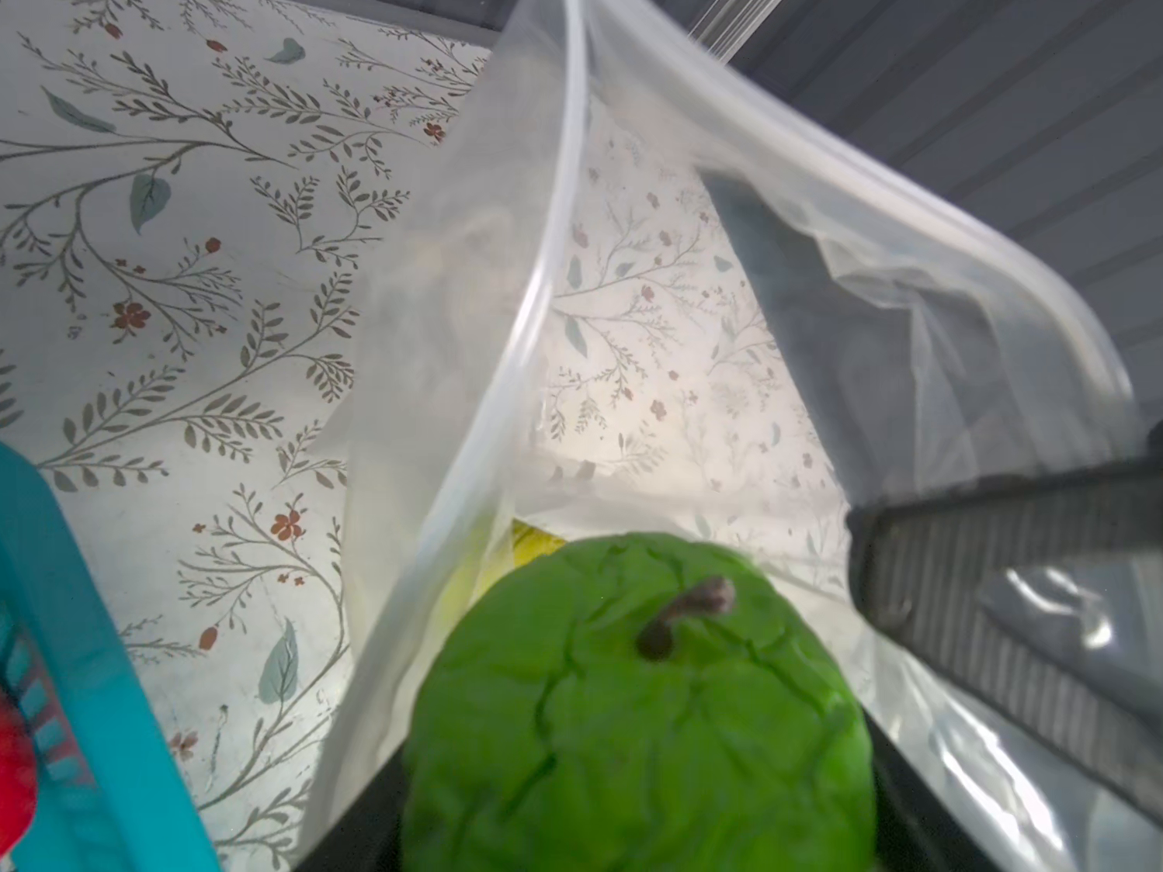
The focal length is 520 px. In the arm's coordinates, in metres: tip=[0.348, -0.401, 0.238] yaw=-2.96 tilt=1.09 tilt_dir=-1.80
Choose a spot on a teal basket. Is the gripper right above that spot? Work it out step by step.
Teal basket: pixel (67, 663)
Where the gripper would land: (353, 708)
Error right in the image ≈ -0.091 m
Error up in the image ≈ 0.011 m
Image right, in the arm's axes = (cos(yaw), sin(yaw)) = (cos(-2.96), sin(-2.96)) = (-0.984, -0.181)
Image up, in the arm's axes = (-sin(yaw), cos(yaw)) = (0.181, -0.984)
Move = error right * image right + error up * image up = -0.091 * (-0.984, -0.181) + 0.011 * (0.181, -0.984) = (0.092, 0.006) m
Target = tip + move = (0.348, -0.401) + (0.092, 0.006) = (0.440, -0.395) m
Distance to move = sqrt(0.092^2 + 0.006^2) = 0.092 m
Lined up (within 0.02 m)? 0.092 >= 0.02, so no
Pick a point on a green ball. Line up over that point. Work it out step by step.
Green ball: pixel (589, 760)
Where the gripper would land: (353, 708)
Error right in the image ≈ -0.027 m (measured parallel to the ground, though from here the point appears right of the landing spot)
Error up in the image ≈ -0.004 m
Image right, in the arm's axes = (cos(yaw), sin(yaw)) = (cos(-2.96), sin(-2.96)) = (-0.984, -0.181)
Image up, in the arm's axes = (-sin(yaw), cos(yaw)) = (0.181, -0.984)
Move = error right * image right + error up * image up = -0.027 * (-0.984, -0.181) + (-0.004) * (0.181, -0.984) = (0.026, 0.009) m
Target = tip + move = (0.348, -0.401) + (0.026, 0.009) = (0.374, -0.392) m
Distance to move = sqrt(0.026^2 + 0.009^2) = 0.028 m
Lined up before moving (within 0.02 m)? 0.028 >= 0.02, so no
